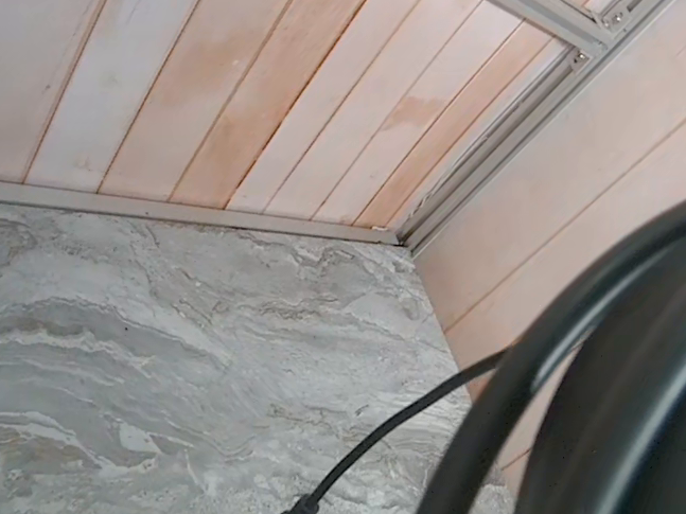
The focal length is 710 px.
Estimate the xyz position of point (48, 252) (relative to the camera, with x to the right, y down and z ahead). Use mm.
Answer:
(-240, -3, 689)

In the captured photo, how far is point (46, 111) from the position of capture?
0.69 metres

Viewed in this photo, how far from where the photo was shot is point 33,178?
74.4cm

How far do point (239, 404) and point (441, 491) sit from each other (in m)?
0.63

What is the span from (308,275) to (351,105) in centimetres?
18.8

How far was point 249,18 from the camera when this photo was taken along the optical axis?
67.8 cm

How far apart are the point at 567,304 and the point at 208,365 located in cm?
64.5

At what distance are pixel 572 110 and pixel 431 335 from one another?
0.32 metres

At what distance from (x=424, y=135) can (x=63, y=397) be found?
47.8 cm

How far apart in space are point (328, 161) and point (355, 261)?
0.404 feet

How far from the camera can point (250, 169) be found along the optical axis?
32.81 inches

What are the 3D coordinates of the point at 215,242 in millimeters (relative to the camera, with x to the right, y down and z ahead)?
(-122, -13, 803)

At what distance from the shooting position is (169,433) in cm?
65.0

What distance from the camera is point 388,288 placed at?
0.92 metres

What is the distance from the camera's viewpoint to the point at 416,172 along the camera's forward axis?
94.0cm

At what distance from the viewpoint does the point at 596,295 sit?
85mm

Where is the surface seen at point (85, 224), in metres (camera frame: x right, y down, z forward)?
(-0.223, -0.027, 0.730)

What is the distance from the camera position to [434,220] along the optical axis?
0.99 m
